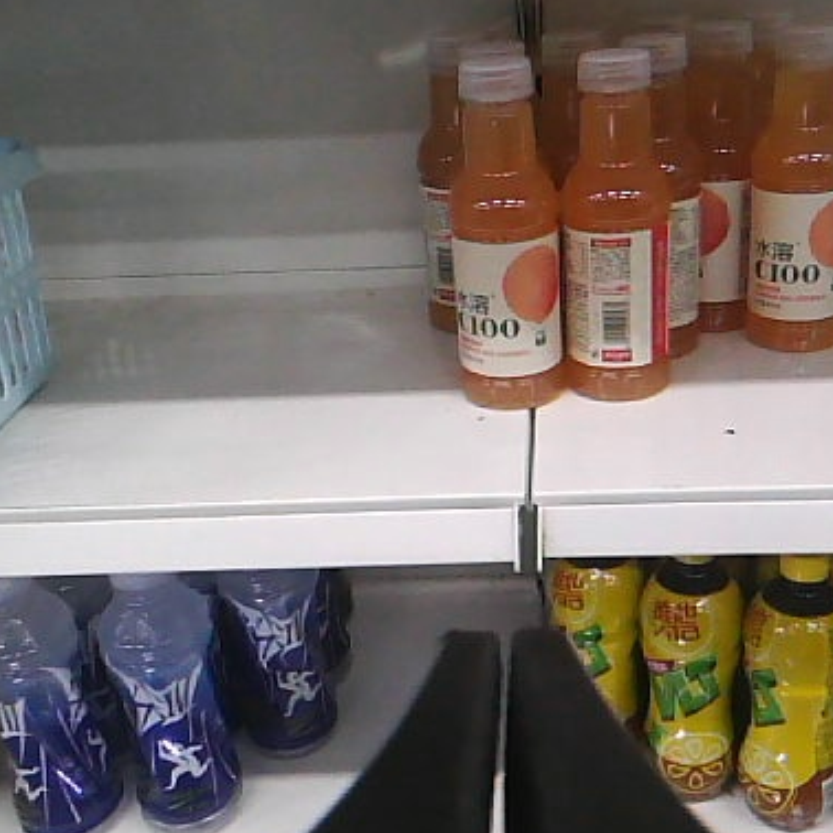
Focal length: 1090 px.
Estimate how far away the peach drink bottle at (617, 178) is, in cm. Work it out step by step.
True span: about 19.7 cm
Opposite edges: (617, 49), (617, 399)
Span in pixels = 399 - 49 = 350 px
Distance = focal length * true span / span in pixels = 1090 * 19.7 / 350 = 61.4 cm
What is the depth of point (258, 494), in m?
0.578
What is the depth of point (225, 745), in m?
0.760
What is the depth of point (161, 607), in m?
0.692
